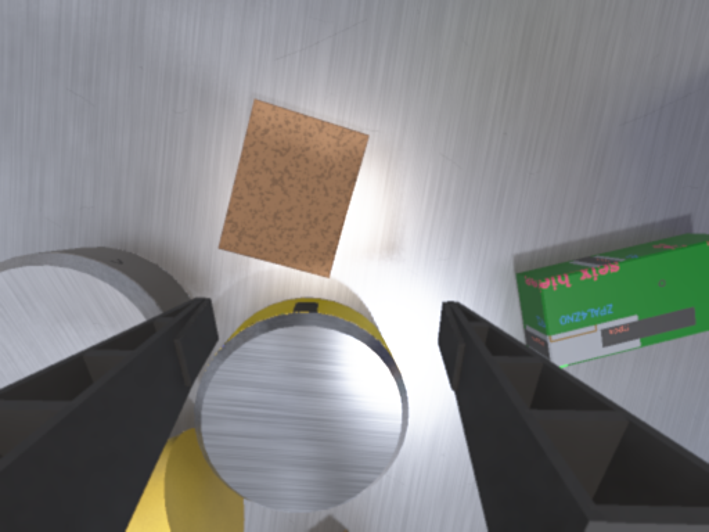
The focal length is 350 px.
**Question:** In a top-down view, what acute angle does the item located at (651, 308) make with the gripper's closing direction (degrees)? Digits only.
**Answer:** 13

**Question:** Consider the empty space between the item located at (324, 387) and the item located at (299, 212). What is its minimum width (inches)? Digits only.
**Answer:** 0.4

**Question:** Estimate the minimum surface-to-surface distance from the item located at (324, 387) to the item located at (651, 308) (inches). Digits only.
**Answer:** 2.6

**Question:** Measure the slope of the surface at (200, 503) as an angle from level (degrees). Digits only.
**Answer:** 90

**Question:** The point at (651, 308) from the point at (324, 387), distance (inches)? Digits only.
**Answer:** 5.8

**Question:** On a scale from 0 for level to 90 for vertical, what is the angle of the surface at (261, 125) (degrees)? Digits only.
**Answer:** 0

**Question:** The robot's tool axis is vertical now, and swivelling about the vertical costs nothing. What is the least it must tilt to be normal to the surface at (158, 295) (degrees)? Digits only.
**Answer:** 89

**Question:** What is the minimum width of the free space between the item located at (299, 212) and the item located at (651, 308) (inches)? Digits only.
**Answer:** 3.4

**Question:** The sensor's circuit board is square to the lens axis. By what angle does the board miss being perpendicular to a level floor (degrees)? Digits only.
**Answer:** 81

